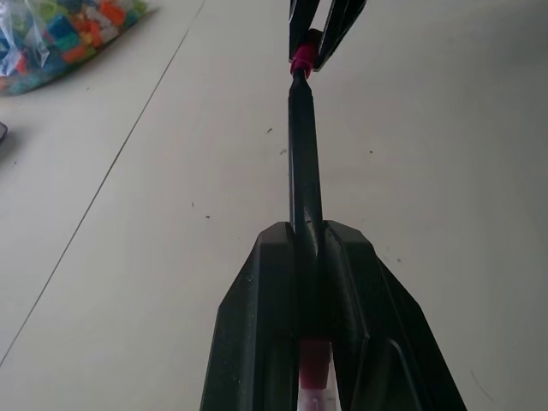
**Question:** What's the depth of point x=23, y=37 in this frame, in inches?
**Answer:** 15.4 inches, roughly.

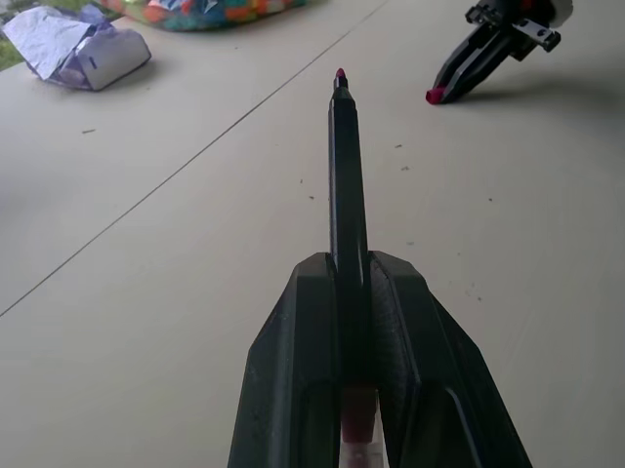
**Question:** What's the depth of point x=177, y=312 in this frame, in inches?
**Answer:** 8.6 inches, roughly.

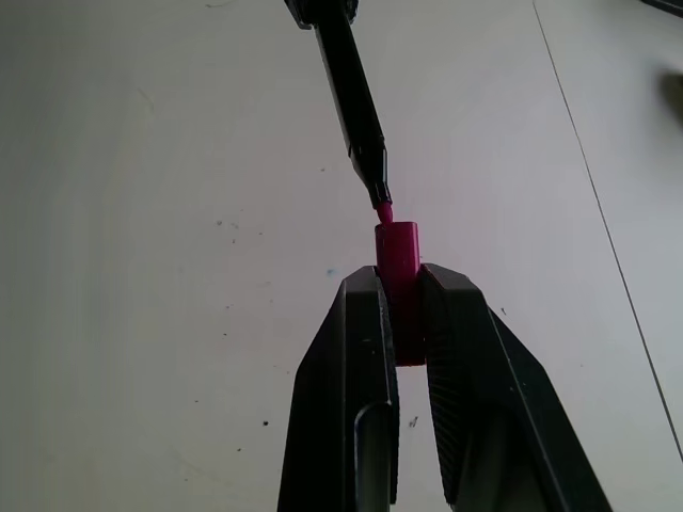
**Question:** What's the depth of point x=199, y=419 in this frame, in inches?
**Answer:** 6.4 inches, roughly.

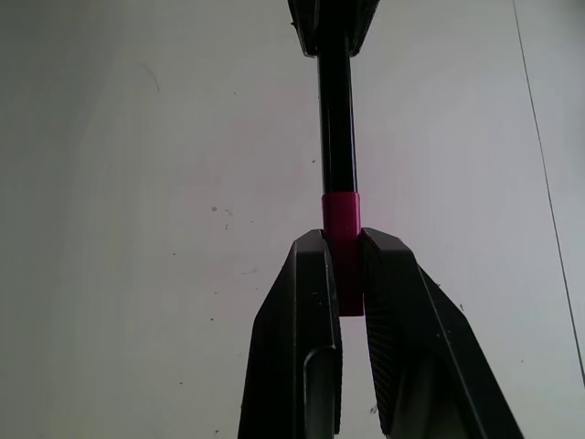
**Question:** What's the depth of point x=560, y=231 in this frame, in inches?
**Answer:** 11.0 inches, roughly.

